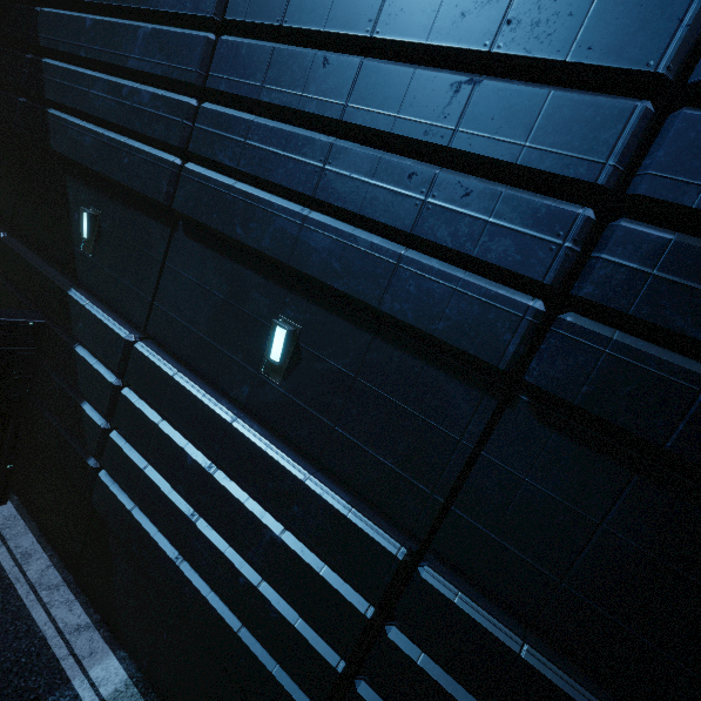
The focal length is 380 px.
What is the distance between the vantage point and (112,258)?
24.7 feet

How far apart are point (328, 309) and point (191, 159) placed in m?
3.76

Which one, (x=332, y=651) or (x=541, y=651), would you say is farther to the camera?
(x=332, y=651)

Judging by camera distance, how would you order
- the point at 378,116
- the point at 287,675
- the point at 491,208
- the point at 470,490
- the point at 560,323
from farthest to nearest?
the point at 287,675
the point at 378,116
the point at 470,490
the point at 491,208
the point at 560,323

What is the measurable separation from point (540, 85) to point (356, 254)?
2.45 meters

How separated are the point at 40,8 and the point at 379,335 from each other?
10886mm

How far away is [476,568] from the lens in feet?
13.5

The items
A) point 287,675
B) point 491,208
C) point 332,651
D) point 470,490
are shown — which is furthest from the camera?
point 287,675

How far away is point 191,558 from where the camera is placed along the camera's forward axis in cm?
612

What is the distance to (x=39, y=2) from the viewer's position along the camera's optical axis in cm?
861

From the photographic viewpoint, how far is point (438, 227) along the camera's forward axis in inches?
161

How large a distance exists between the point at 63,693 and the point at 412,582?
701cm

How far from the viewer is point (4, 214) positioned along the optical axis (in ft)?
32.3

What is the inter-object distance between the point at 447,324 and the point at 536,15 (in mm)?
3041

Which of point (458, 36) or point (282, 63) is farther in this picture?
point (282, 63)

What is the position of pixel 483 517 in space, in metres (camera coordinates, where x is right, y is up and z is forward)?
(1.47, -1.85, 4.07)

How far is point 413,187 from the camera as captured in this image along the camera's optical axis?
424cm

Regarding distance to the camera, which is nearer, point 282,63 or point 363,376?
point 363,376

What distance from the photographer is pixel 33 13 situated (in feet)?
28.0

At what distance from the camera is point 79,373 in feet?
25.5

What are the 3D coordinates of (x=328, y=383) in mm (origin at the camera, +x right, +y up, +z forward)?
(-294, -451, 5062)

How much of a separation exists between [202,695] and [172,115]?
9.71 m

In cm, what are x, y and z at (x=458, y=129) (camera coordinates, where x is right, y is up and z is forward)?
(115, 232, 400)
